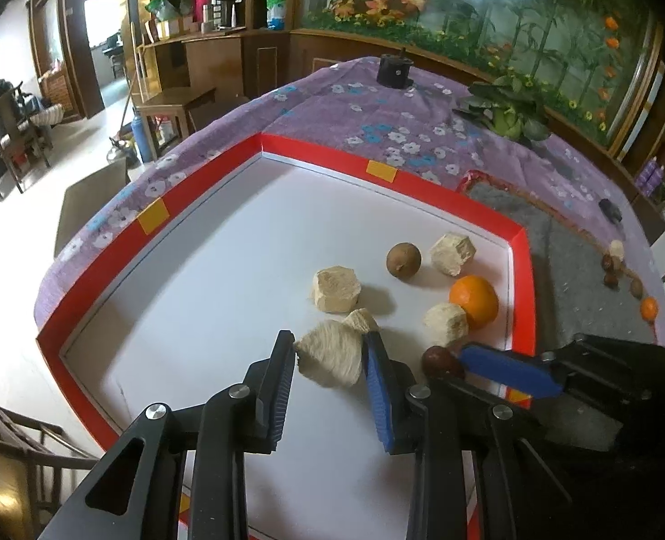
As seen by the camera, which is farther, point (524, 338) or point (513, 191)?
point (513, 191)

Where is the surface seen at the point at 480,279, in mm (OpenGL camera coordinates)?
(88, -6, -150)

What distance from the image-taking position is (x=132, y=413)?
0.107 metres

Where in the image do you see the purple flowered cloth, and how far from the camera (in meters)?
[377,114], 0.353 meters

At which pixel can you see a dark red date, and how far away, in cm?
(440,361), 12.9 cm

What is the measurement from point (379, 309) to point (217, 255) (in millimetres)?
111

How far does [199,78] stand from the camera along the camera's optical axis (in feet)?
3.921

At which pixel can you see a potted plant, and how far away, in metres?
(508, 110), 0.344 metres

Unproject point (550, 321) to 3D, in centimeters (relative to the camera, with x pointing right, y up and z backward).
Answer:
(18.6, -4.2, -18.1)

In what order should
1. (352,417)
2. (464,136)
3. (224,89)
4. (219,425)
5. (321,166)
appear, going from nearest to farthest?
(219,425), (352,417), (321,166), (464,136), (224,89)

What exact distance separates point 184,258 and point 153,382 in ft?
0.285

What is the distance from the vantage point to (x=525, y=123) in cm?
33.2

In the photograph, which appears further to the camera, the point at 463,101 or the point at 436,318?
the point at 463,101

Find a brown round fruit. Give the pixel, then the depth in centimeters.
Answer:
(404, 259), 16.4 centimeters

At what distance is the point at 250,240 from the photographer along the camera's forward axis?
18.8 cm

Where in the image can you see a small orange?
[649,308]

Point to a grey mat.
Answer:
(571, 259)

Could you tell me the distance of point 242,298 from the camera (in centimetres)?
15.9

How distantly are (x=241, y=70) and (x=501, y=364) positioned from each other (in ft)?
5.162

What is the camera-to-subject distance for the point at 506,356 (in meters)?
0.111

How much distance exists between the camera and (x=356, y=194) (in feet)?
0.759

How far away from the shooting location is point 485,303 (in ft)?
0.465

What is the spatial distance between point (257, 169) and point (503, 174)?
1.013 ft
